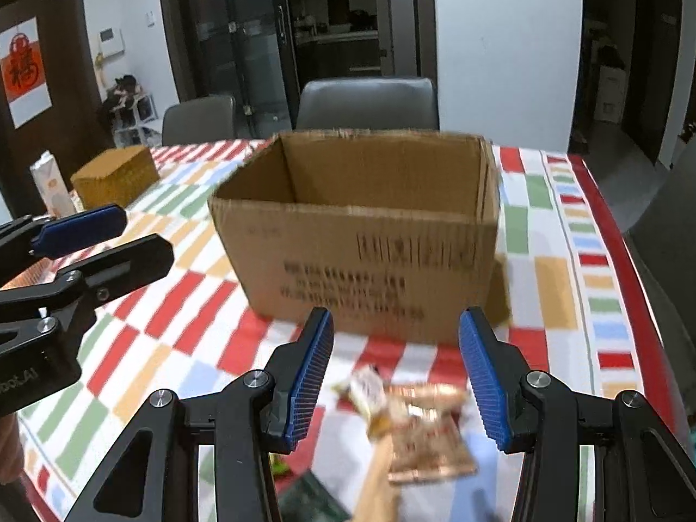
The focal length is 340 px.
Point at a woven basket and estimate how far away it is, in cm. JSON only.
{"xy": [117, 175], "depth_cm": 54.1}
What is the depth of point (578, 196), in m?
0.495
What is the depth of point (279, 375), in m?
0.081
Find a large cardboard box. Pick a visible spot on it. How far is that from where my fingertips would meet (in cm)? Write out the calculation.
Where the fingertips would meet: at (398, 317), depth: about 12.9 cm
Large cardboard box: at (377, 229), depth: about 22.3 cm
Ahead = object depth - fingertip depth = 22.3 - 12.9 = 9.4 cm
Right of the fingertips: about -1.3 cm
Down from the fingertips: about -3.4 cm
Total distance = sqrt(ahead^2 + right^2 + down^2) = sqrt(9.4^2 + (-1.3)^2 + (-3.4)^2) = 10.1 cm
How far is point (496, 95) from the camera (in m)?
1.291
